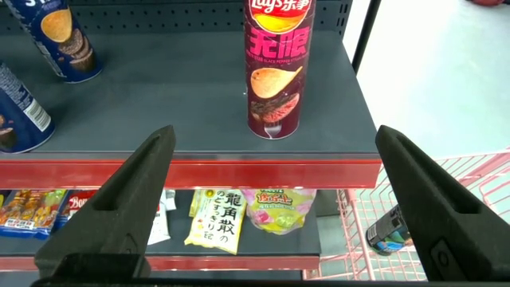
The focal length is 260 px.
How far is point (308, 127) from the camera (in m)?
0.324
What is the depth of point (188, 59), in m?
0.442
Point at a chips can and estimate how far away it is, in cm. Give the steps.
Location: (45, 16)
Opposite edges: (37, 47), (75, 20)
Apparent size = √((75 − 37)² + (47 − 20)²) = 47 px
True size ≈ 6.1 cm
Distance from the camera = focal length × true size / apparent size = 260 × 6.1 / 47 = 33.7 cm
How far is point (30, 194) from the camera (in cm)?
71.8
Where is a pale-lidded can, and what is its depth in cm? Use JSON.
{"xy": [27, 124], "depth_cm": 30.2}
